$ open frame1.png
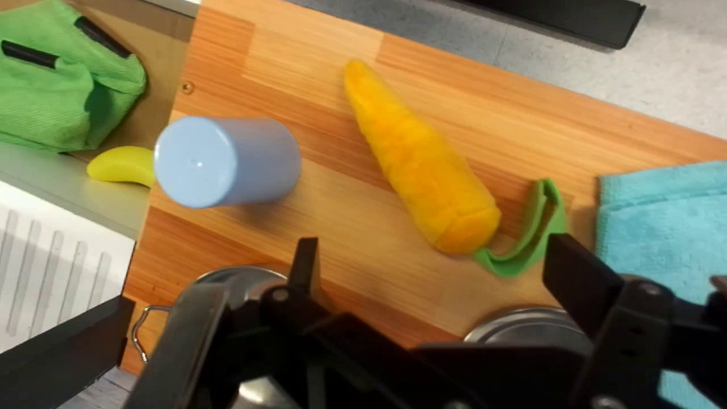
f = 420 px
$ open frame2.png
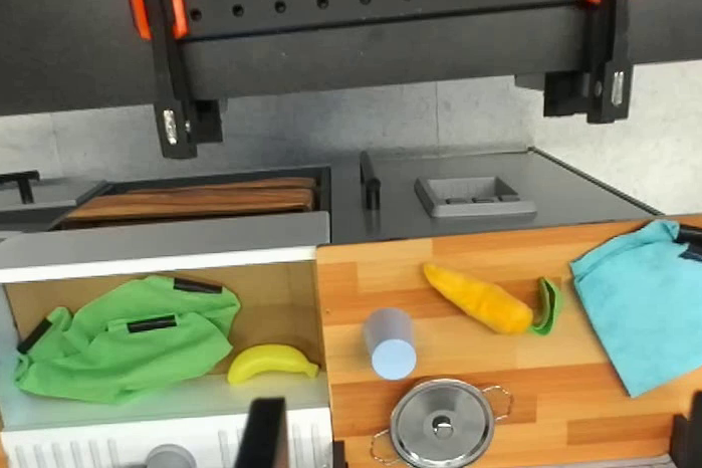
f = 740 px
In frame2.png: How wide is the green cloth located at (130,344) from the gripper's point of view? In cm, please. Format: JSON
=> {"value_cm": 11.2}
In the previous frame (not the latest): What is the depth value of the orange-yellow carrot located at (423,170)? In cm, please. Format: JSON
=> {"value_cm": 19.3}
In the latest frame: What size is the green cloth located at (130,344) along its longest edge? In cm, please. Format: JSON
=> {"value_cm": 25.3}
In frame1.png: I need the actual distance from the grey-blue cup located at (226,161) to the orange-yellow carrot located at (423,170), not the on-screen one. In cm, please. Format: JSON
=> {"value_cm": 8.7}
